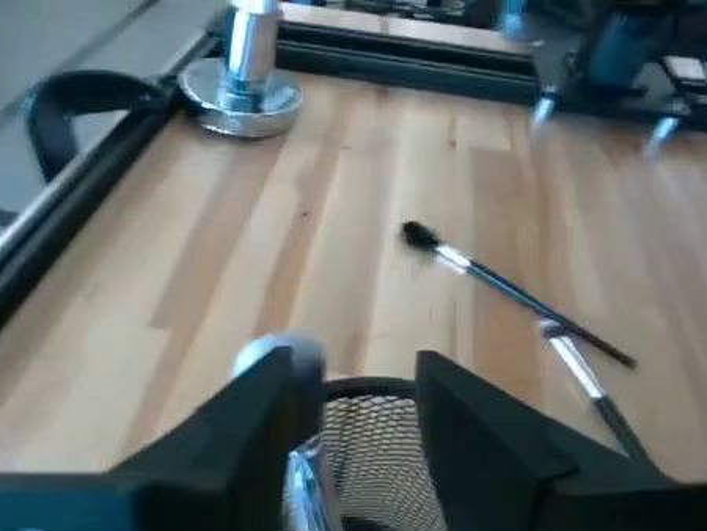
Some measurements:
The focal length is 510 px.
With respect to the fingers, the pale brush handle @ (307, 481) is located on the left.
